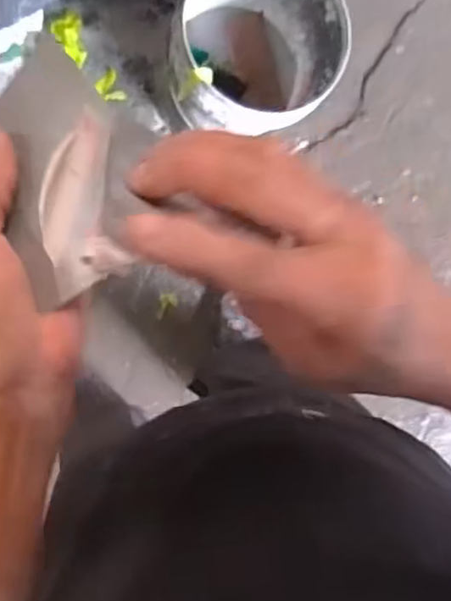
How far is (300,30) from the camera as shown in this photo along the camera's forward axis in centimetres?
127.8

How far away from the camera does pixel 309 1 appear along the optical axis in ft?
3.997

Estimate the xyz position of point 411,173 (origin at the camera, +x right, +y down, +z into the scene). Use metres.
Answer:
(0.384, -0.268, 1.501)

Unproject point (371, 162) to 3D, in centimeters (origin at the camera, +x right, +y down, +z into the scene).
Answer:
(30.0, -29.1, 148.5)

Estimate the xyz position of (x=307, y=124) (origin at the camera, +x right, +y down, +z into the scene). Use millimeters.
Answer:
(160, -364, 1427)

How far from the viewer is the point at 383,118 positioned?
1.481m

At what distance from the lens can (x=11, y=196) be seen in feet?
1.061

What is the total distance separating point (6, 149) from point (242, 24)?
111.1 cm

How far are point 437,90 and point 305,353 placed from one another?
137.2 centimetres

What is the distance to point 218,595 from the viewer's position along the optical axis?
297mm

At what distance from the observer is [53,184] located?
320mm

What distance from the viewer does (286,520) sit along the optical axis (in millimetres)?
333

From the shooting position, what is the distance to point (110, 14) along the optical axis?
1358 millimetres

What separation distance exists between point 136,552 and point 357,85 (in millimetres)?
1301

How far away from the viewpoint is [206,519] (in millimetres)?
353
